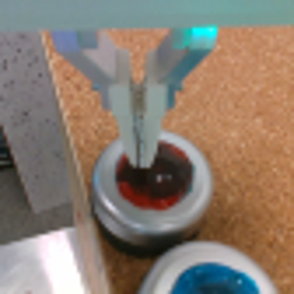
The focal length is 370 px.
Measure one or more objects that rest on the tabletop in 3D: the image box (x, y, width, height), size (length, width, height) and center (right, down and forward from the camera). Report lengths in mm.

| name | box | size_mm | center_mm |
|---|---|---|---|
| silver jar with red top | [91, 133, 123, 115] | [65, 58, 47] | [3, 27, 206] |

